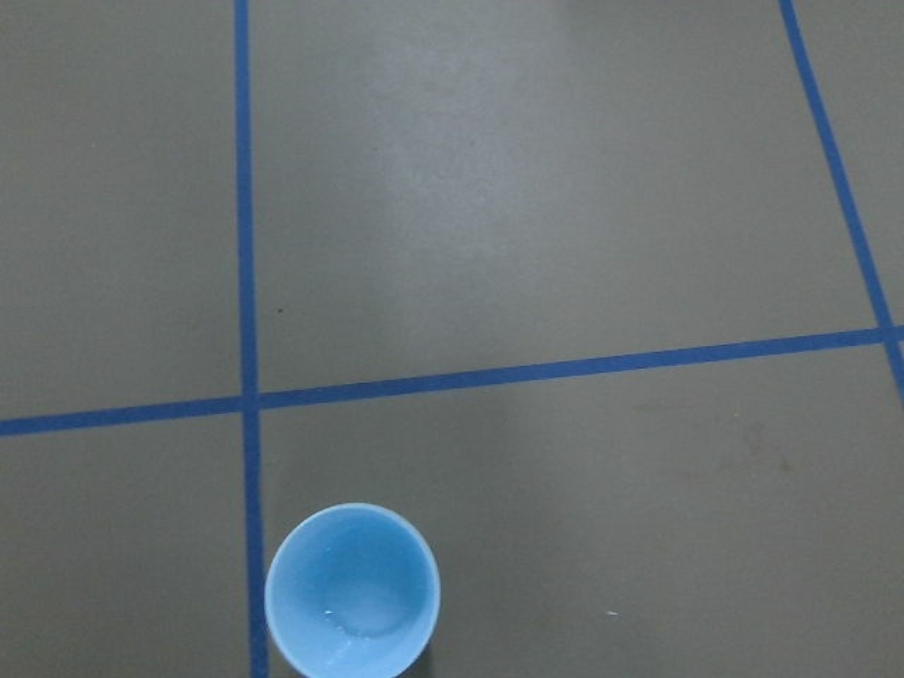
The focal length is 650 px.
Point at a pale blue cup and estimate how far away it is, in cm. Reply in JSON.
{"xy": [353, 579], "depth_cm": 35.6}
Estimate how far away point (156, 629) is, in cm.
34.7
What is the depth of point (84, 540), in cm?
36.0
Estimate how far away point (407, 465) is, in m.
0.376
